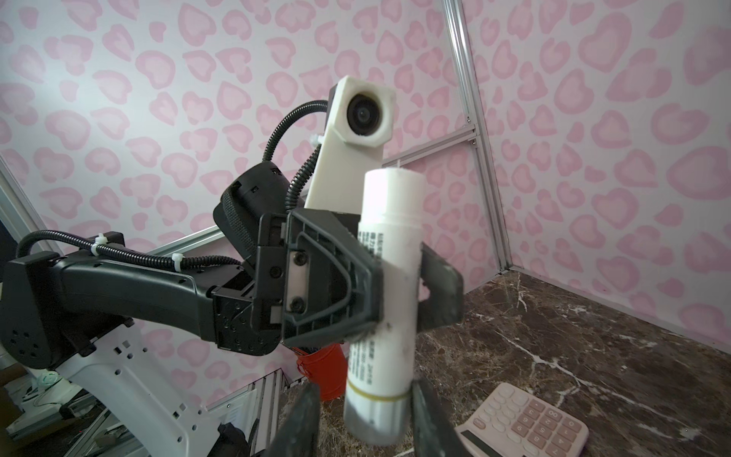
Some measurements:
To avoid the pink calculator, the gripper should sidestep left.
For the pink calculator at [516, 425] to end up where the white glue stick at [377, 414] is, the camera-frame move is 212 millimetres to the left, 202 millimetres up and 276 millimetres back.
